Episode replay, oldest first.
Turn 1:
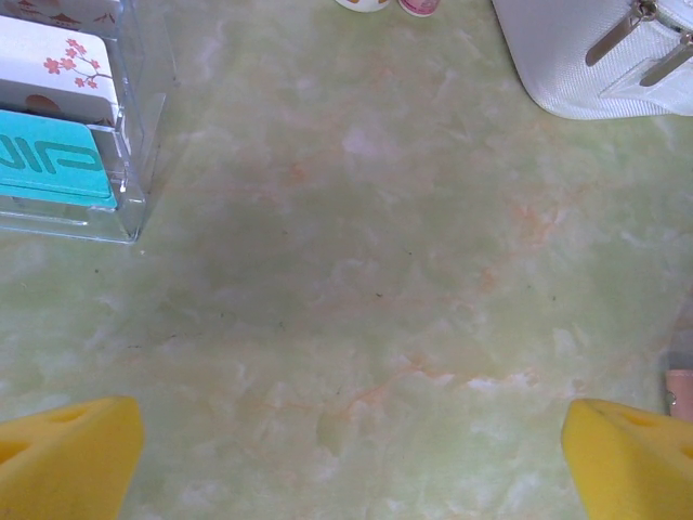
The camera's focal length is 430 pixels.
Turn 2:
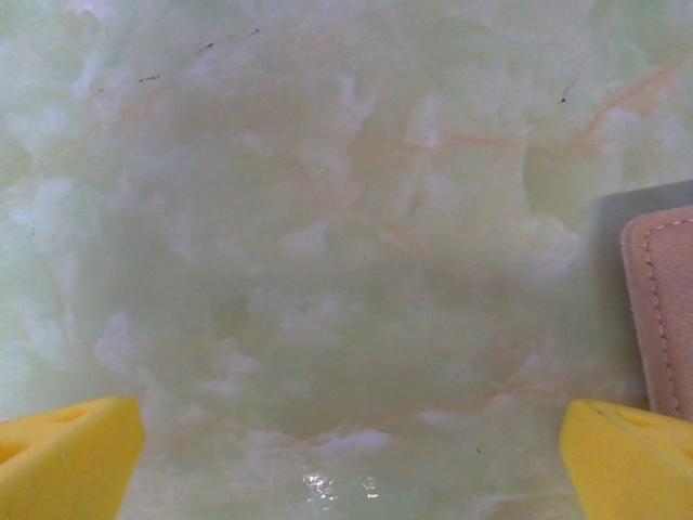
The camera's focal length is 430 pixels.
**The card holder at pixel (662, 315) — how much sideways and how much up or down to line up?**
2.6 inches right; 0.7 inches up.

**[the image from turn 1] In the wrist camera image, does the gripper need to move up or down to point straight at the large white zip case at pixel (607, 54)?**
Up.

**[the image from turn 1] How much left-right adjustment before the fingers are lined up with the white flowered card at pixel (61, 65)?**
4.3 inches left.

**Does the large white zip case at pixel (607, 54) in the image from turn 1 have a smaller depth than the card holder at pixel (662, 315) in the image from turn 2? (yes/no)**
No.

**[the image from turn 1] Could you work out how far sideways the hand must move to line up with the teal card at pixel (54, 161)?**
4.9 inches left.

